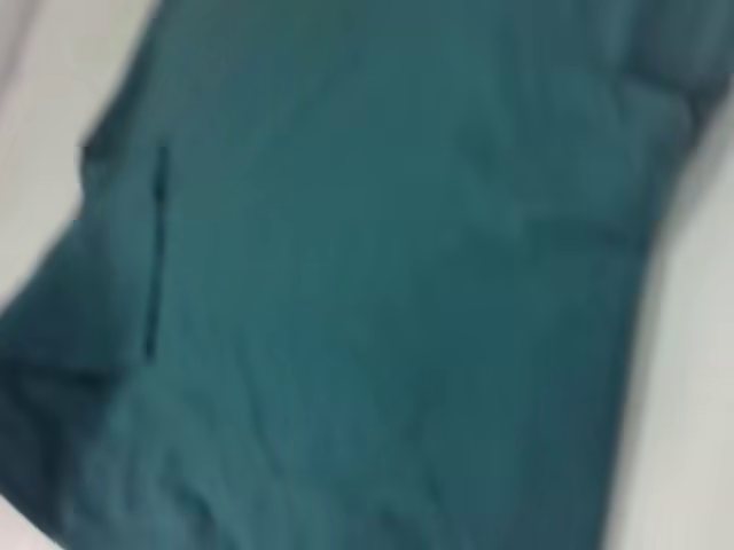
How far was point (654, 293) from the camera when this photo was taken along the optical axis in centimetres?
27.5

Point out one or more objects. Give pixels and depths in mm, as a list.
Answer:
- shirt (379, 288): 369 mm

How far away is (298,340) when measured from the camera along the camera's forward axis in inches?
15.60

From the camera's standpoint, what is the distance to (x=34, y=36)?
0.89 meters

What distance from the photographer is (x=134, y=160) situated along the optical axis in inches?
23.32

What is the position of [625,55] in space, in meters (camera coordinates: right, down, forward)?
(0.113, -0.100, 0.314)

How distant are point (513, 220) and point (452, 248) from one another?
0.04 metres

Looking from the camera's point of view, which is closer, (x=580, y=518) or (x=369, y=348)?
(x=580, y=518)

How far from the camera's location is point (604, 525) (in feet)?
0.85

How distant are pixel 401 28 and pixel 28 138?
53.8 centimetres

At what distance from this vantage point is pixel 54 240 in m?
0.65

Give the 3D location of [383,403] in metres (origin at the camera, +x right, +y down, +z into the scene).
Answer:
(0.005, 0.062, 0.343)

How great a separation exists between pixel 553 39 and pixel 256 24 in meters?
0.28

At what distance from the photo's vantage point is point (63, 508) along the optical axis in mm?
496

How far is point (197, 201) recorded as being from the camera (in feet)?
1.68

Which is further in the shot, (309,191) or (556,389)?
(309,191)

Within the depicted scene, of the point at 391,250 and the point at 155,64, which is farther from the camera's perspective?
the point at 155,64

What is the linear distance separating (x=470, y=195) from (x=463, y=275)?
0.140 feet
